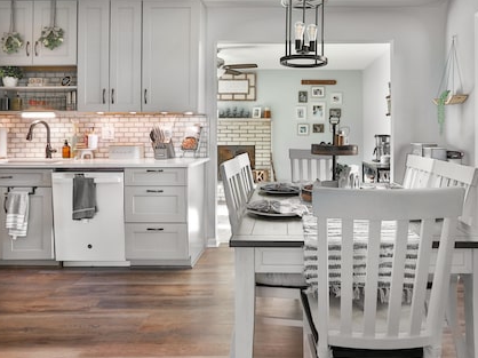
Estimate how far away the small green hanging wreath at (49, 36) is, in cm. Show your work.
Endpoints: (38, 38), (64, 38)
Actual size ≈ 25.1 cm
Size in pixels = 64 - 38 = 26 px
Focal length ≈ 440 px
Depth = focal length * actual size / size in pixels = 440 * 25.1 / 26 = 424.8 cm
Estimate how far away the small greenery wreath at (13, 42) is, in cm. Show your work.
Endpoints: (12, 30), (12, 54)
Actual size ≈ 22.8 cm
Size in pixels = 54 - 30 = 24 px
Depth = focal length * actual size / size in pixels = 440 * 22.8 / 24 = 418.0 cm
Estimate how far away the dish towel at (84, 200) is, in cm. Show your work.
Endpoints: (83, 174), (83, 220)
Actual size ≈ 39.0 cm
Size in pixels = 220 - 174 = 46 px
Depth = focal length * actual size / size in pixels = 440 * 39.0 / 46 = 373.0 cm
